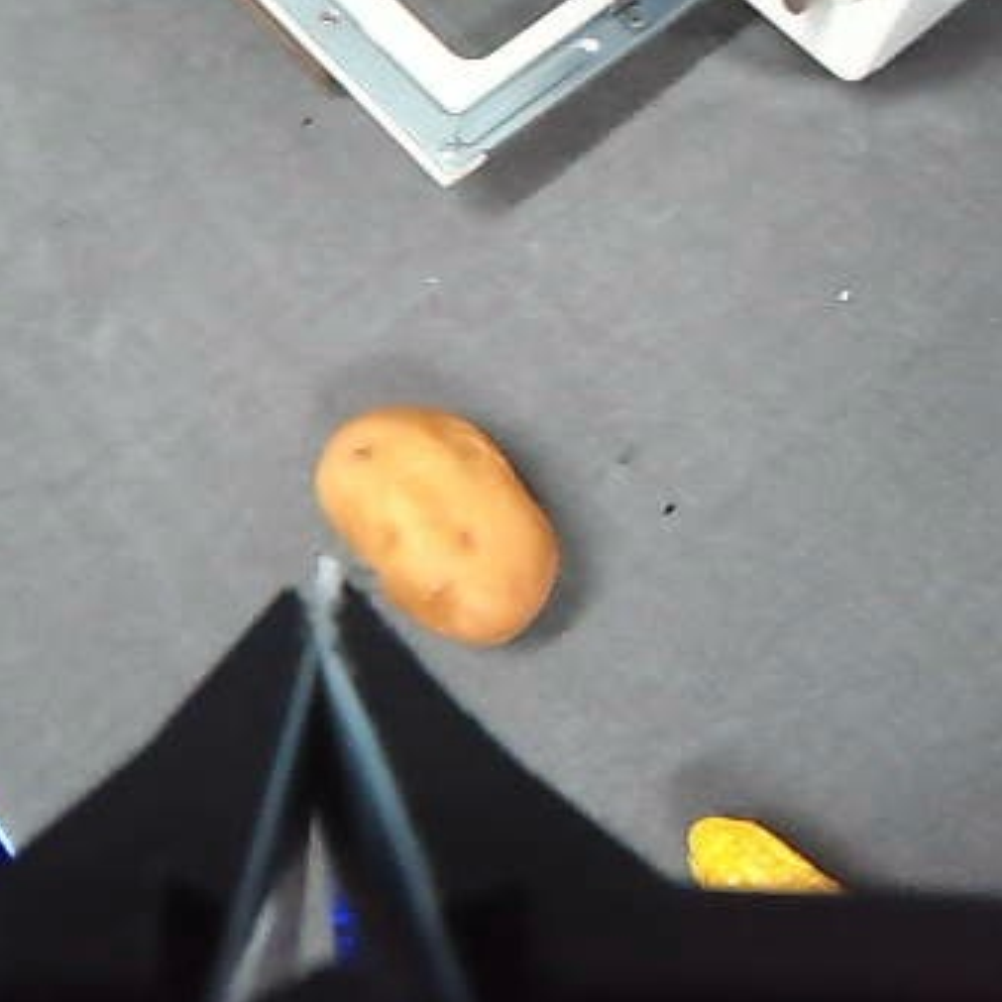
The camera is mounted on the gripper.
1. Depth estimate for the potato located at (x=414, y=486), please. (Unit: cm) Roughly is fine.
44 centimeters
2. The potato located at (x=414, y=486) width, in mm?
58 millimeters
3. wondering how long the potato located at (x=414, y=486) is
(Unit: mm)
88 millimeters
